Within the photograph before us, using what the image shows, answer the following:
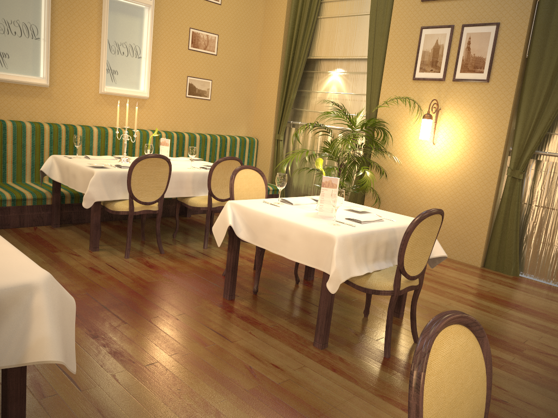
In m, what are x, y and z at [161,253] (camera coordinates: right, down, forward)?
(-1.11, 0.42, 4.57)

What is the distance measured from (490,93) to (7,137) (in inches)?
206

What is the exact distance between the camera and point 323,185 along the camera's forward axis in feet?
10.9

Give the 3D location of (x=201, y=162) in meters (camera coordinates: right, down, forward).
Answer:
(-0.92, -0.56, 5.80)

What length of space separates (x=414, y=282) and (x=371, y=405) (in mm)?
932

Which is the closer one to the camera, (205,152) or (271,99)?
(205,152)

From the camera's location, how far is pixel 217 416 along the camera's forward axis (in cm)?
224

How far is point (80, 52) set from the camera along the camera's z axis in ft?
18.8

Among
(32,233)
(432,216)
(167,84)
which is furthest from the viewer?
(167,84)

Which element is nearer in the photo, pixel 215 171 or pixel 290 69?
pixel 215 171

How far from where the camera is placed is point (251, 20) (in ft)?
24.4

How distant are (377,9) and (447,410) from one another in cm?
594

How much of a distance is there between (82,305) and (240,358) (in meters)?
1.22

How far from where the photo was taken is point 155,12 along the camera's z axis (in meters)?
6.30

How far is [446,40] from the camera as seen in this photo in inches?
218

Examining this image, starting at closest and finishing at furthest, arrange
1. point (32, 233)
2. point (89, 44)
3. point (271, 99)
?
point (32, 233) → point (89, 44) → point (271, 99)

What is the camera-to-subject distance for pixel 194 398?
236 centimetres

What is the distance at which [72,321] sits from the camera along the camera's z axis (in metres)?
1.84

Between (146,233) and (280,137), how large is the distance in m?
3.03

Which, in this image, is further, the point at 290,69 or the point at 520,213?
the point at 290,69

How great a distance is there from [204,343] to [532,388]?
6.41ft

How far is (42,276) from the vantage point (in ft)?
5.55

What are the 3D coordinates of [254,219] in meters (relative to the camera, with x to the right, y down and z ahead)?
(-0.17, 0.07, 3.30)
